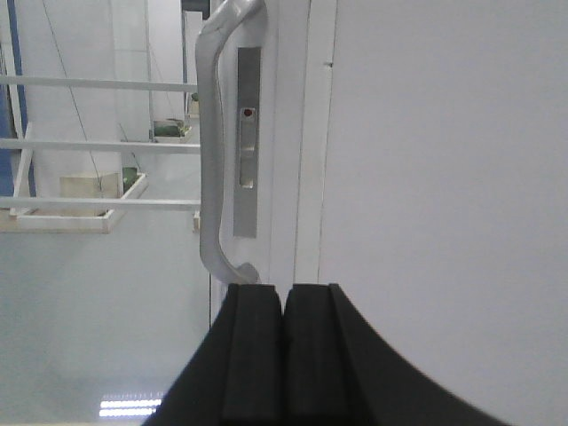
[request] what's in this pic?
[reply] A close view of a tall whitish cabinet or appliance with a curved vertical handle, a glassy section with shelves to its left, and dark gripper fingers at the bottom edge.
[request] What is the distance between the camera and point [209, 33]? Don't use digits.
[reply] four hundred twenty-two millimetres
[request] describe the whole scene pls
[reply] A large pale panel fills the right side, next to a long curved handle and a narrow grey strip with a small lock-like fitting. On the left are horizontal white rails or shelves with a few boxy items behind them, plus a bright strip of light lower down. Dark gripper fingers poke up from the bottom of the frame.
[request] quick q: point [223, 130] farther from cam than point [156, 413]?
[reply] yes
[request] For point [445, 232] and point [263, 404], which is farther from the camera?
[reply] point [445, 232]
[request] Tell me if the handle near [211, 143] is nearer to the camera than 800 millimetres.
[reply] yes
